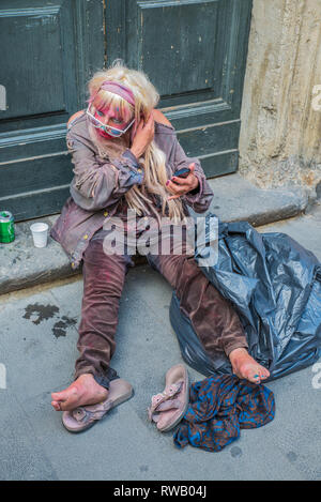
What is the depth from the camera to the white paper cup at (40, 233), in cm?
306.4
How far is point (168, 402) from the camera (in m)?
2.256
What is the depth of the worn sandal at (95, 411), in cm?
222.5
